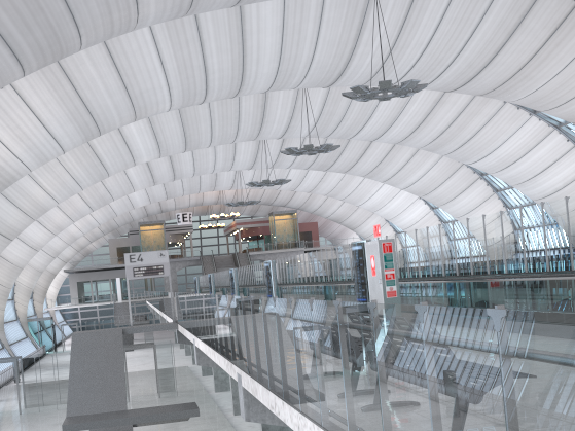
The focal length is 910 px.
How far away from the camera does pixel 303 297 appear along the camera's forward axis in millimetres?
33327

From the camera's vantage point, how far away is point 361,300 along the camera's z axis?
19816 mm

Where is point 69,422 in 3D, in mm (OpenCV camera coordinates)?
(-5819, 5522, 24238)

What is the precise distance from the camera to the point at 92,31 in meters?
30.9

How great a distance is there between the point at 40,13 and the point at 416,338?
25.6m

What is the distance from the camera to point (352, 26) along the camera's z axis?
4566 centimetres

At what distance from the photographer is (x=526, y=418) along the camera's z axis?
340 centimetres

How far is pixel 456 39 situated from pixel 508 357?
1800 inches

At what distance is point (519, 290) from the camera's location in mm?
14623

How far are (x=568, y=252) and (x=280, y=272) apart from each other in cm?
3186

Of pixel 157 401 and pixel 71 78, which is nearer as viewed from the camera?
pixel 71 78

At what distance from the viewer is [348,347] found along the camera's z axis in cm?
623

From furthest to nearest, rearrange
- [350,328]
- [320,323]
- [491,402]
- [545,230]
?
[545,230], [320,323], [350,328], [491,402]

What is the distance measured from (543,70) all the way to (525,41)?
9.58 feet

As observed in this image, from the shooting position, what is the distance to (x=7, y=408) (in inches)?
2103

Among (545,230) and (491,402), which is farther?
(545,230)

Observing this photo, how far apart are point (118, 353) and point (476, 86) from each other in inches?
1225

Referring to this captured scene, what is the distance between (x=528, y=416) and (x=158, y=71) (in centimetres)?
4316

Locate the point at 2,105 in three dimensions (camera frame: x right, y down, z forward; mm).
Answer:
(-13042, -5014, 42448)

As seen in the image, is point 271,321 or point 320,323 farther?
point 271,321

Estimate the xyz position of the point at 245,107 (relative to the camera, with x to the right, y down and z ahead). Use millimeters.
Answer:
(-2904, -7441, 63689)

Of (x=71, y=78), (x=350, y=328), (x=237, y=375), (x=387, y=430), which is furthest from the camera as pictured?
(x=71, y=78)

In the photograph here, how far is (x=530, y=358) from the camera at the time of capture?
3.33 m
